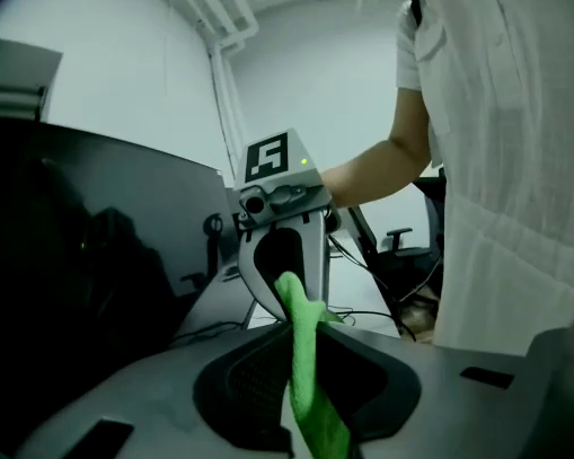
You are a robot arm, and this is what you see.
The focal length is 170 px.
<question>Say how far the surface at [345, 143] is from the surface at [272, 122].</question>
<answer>My estimate is 69.4 centimeters.</answer>
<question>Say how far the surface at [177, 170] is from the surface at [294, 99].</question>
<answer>My estimate is 158.6 centimeters.</answer>
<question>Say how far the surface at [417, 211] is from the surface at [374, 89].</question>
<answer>My estimate is 126.3 centimeters.</answer>
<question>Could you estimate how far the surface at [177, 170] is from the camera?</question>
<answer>About 24.9 centimeters.</answer>
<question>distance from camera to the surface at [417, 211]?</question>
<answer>Roughly 141.2 centimeters from the viewpoint.</answer>
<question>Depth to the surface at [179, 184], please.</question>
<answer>25.0 centimeters or so.</answer>
